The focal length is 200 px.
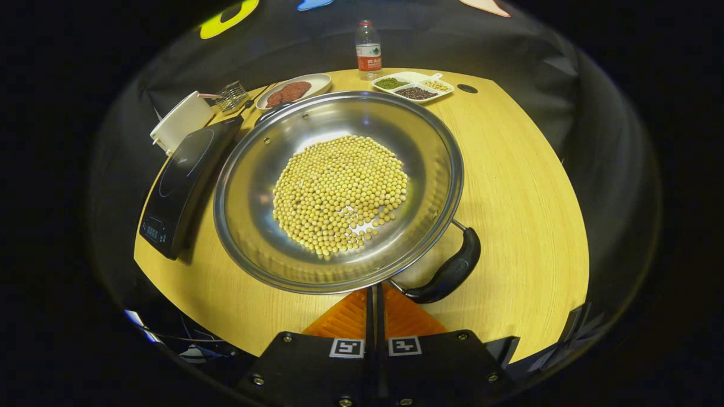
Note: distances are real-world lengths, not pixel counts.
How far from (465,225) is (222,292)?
0.325 metres

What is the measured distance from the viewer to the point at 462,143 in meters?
0.256

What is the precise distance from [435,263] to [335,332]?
0.437ft

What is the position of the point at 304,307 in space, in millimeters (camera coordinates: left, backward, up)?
(62, -167, -123)

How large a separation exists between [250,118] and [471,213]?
0.526 meters

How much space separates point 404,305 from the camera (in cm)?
10.5

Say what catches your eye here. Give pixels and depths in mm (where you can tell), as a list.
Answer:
- pot (339, 191): 206 mm
- divided dish (413, 86): 348 mm
- induction cooktop (181, 182)
- bottle (368, 49)

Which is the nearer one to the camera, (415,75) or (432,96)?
(432,96)

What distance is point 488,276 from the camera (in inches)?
6.20

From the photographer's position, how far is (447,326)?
0.138 metres

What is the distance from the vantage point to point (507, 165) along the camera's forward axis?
22.3 cm

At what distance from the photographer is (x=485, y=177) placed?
219 mm

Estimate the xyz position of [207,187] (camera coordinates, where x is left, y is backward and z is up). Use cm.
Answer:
(29.6, -27.5, 3.7)

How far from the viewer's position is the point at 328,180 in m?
0.215

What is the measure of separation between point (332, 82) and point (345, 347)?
1.992 ft

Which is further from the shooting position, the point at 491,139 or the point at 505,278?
the point at 491,139

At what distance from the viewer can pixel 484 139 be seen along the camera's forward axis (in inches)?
10.04

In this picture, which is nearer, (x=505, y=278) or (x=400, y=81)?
(x=505, y=278)
